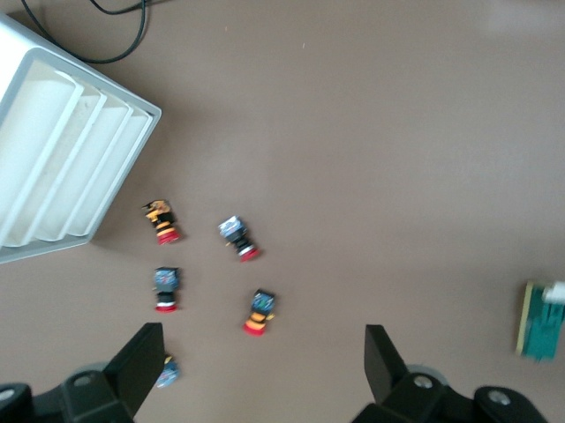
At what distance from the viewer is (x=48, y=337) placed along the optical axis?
0.662 metres

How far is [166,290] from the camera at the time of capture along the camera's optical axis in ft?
1.992

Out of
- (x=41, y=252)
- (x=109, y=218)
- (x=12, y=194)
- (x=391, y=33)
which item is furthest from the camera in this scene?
(x=109, y=218)

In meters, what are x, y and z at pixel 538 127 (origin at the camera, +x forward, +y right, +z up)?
(0.562, 0.419, 0.146)

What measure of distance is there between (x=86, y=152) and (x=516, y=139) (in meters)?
0.683

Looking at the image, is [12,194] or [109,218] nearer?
[12,194]

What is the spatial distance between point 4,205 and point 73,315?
33.1cm

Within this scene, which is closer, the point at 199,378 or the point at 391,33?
the point at 391,33

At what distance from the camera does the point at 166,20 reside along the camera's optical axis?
1.963 feet

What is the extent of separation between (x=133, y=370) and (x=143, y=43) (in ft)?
2.083

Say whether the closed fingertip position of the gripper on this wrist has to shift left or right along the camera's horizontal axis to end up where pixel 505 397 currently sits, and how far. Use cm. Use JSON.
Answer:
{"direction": "right", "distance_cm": 7.2}

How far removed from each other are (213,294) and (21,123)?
39.0 cm

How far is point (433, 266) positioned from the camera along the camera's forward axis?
592 mm

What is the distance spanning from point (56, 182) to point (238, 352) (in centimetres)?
41.1

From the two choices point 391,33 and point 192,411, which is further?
point 192,411

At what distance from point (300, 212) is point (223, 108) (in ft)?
0.748

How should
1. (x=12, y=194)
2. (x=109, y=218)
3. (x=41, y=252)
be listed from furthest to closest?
(x=109, y=218) → (x=41, y=252) → (x=12, y=194)

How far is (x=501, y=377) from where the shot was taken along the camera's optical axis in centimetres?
59.6

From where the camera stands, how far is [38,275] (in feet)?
2.147

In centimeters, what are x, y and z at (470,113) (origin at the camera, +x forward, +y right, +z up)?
(56.9, 30.9, 17.1)

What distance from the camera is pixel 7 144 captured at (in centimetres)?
36.2

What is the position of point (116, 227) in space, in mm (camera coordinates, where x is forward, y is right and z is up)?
(634, -314, -23)

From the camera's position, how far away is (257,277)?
24.37 inches

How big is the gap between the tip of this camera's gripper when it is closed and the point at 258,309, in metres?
0.441

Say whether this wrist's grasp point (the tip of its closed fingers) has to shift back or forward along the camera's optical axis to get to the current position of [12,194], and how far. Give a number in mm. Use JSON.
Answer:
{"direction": "forward", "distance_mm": 240}

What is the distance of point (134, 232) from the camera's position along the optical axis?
0.632 metres

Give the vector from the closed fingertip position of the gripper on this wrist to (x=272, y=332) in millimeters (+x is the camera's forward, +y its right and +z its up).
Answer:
(460, -13, -152)
